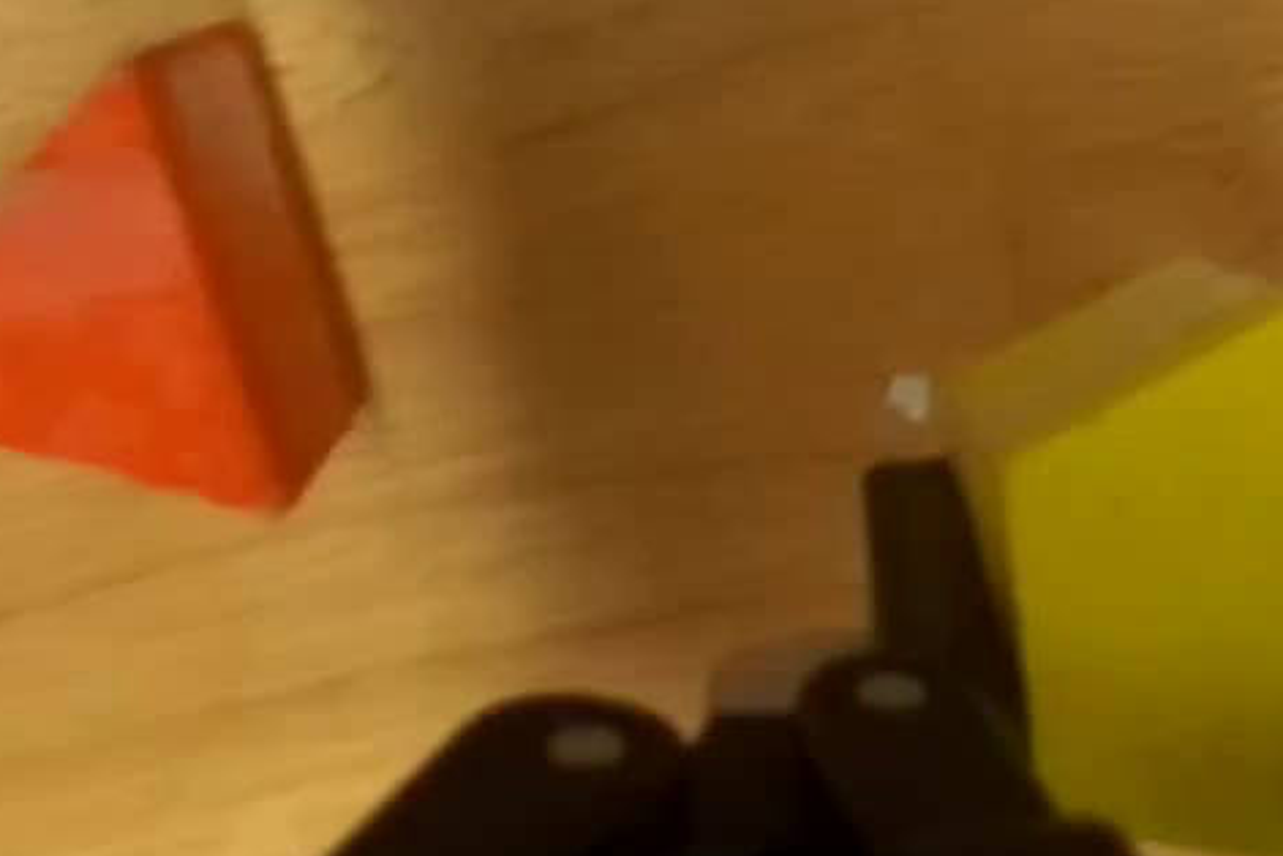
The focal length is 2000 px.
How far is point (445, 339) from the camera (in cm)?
24.8
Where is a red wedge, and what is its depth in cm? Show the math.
Location: (91, 298)
Edge pixels: (6, 181), (311, 477)
Size in pixels = sqrt((311 - 6)**2 + (477 - 181)**2) = 425 px
Real size ~ 4.3 cm
Distance = focal length * real size / size in pixels = 2000 * 4.3 / 425 = 20.2 cm
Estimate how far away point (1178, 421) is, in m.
0.139
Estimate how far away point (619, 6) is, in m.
0.238
